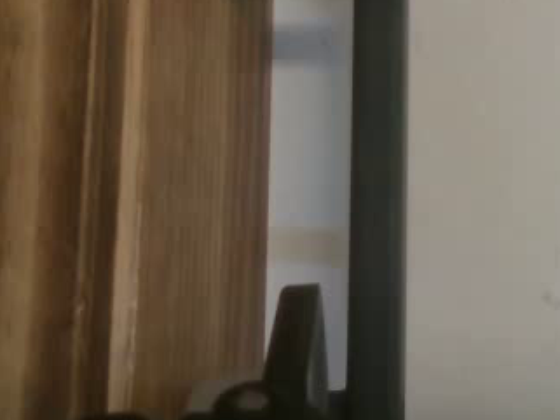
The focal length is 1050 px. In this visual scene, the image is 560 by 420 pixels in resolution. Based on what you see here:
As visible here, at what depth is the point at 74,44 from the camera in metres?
0.245

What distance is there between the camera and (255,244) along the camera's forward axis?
1.148ft

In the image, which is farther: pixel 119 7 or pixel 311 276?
pixel 311 276

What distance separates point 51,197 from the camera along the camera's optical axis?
9.55 inches

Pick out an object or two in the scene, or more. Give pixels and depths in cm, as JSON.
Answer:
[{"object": "rigid black bar handle", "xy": [379, 147], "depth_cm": 28.9}]

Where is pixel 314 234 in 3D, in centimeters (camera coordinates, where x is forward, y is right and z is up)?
(36.3, 1.2, -0.8)

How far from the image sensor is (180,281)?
0.920ft

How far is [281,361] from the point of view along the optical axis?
0.486 feet

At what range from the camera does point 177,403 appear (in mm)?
279

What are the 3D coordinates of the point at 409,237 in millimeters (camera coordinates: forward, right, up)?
(356, 44, -10)

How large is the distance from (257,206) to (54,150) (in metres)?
0.117

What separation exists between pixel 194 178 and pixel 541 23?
0.139m

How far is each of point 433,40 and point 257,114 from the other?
0.067 m

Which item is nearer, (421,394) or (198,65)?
(198,65)

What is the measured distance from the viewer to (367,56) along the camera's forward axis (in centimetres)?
29.1

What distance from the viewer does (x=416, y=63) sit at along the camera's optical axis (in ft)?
1.185

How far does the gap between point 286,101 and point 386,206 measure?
0.313ft

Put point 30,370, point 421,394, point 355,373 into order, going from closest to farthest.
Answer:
1. point 30,370
2. point 355,373
3. point 421,394
